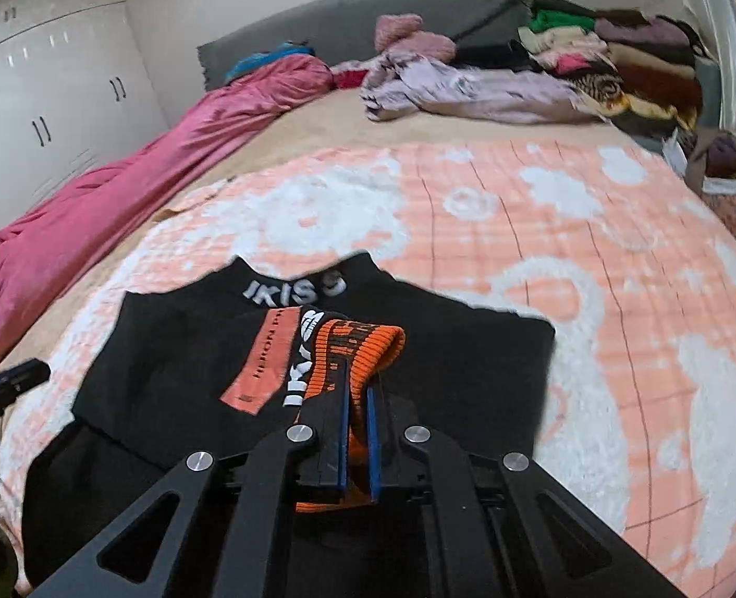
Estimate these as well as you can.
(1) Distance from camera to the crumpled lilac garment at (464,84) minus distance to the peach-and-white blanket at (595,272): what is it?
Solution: 46.6 centimeters
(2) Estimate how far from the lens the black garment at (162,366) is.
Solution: 22.1 centimeters
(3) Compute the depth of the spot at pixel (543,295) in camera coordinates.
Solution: 22.1 centimeters
